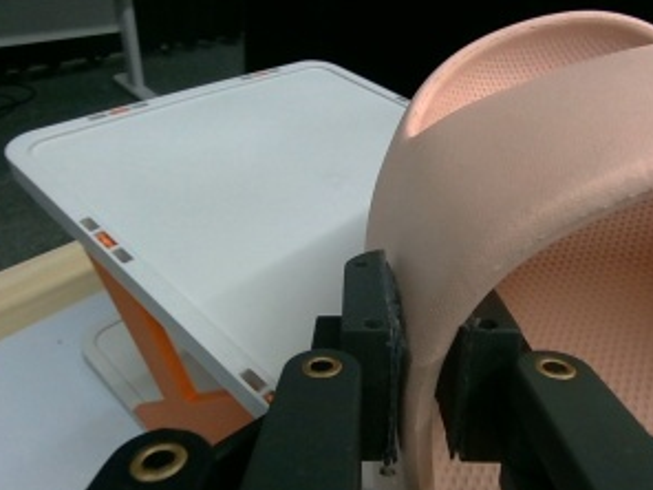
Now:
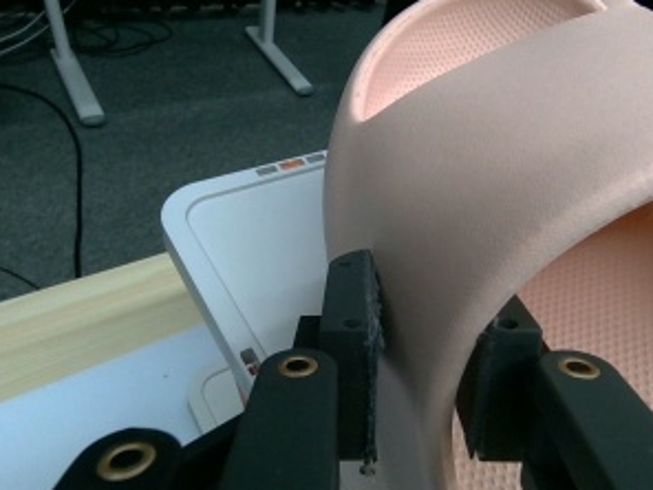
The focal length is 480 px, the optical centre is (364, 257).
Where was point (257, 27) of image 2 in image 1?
[125, 74]
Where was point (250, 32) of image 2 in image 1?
[119, 79]
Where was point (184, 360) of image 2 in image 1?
[76, 327]
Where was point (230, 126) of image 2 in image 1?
hidden
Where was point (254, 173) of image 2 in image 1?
[87, 120]
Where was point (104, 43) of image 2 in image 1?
out of view
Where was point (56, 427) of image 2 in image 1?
out of view
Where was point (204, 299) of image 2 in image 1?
[48, 196]
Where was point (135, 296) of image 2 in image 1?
[22, 292]
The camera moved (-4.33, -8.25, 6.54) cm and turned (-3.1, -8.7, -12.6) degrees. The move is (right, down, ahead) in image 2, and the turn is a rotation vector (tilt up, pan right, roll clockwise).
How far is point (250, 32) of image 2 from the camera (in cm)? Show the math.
Match in image 1: (119, 79)
Lens distortion: small
Corrected for the turn = (119, 79) rotated by (3.1, 8.7, 12.6) degrees = (245, 20)
Disparity in y = 20 - 32 = -12 px
Pixels from centre = 20 - 257 = -237 px
Depth = (focal length * move down - pixels from centre * move ahead) / disparity = (480 * (-8.25) - (-237) * 6.54) / (-12) = (-3960 - (-1549.98)) / (-12) = -2410.02 / (-12) = 200.8 cm
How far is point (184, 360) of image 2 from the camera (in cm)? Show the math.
Match in image 1: (76, 327)
Lens distortion: small
Corrected for the turn = (76, 327) rotated by (3.1, 8.7, 12.6) degrees = (163, 245)
Disparity in y = 245 - 360 = -115 px
Pixels from centre = 245 - 257 = -12 px
Depth = (focal length * move down - pixels from centre * move ahead) / disparity = (480 * (-8.25) - (-12) * 6.54) / (-115) = (-3960 - (-78.48)) / (-115) = -3881.52 / (-115) = 33.8 cm
